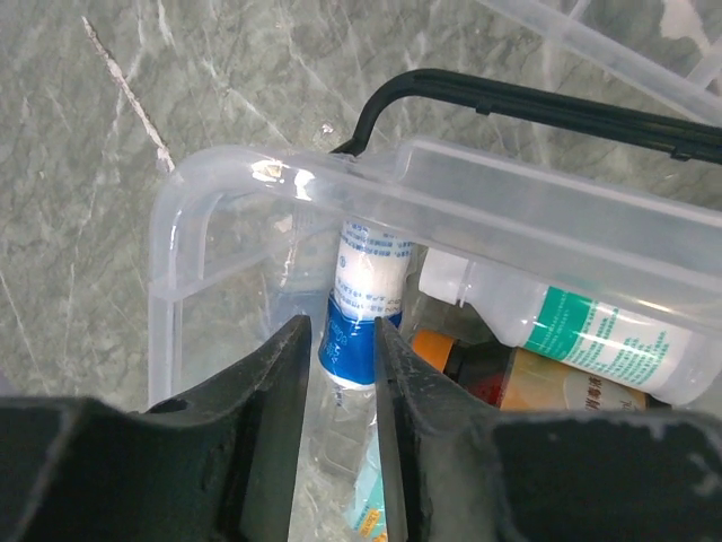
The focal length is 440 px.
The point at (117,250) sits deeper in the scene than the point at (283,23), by 3 inches.
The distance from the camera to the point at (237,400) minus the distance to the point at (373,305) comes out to -4 inches.
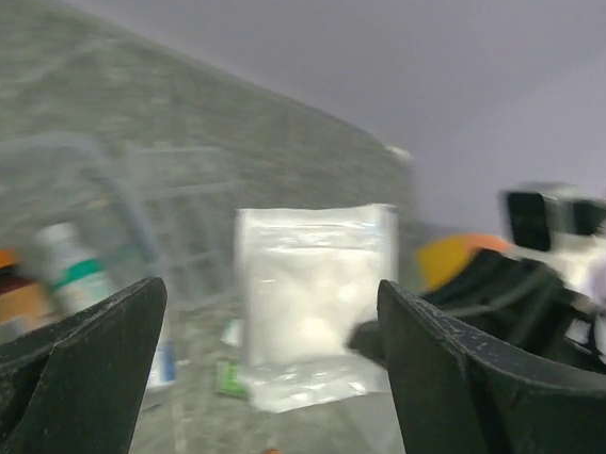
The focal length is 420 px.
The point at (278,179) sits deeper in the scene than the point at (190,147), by 4 inches.
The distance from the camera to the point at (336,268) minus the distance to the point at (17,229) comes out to -7 inches.
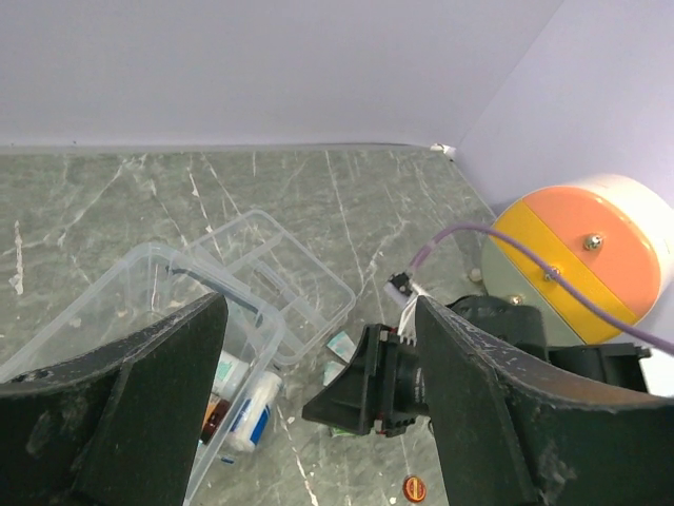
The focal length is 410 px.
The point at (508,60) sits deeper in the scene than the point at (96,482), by 30 inches.
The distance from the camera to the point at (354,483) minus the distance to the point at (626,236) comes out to -3 inches.
